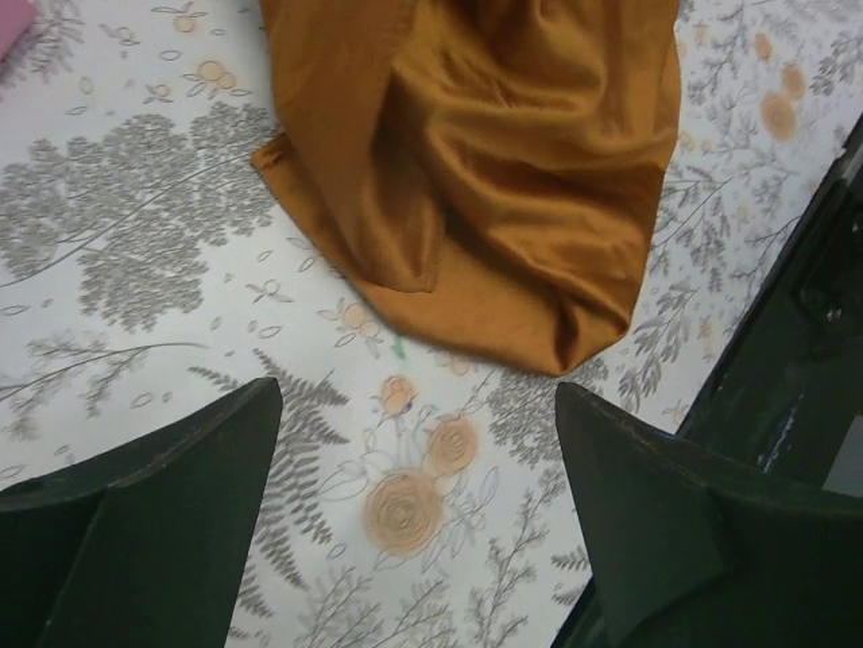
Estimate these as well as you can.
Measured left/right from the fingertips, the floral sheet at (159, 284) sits 11 cm to the left.
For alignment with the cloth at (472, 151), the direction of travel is right.
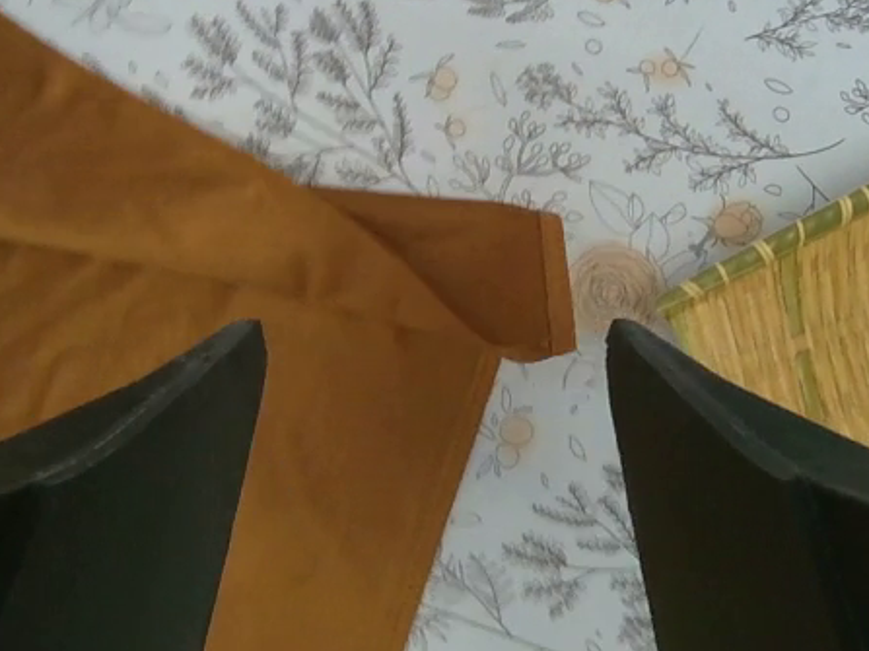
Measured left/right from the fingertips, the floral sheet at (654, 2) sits 9 cm to the right.
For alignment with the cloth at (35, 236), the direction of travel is left.
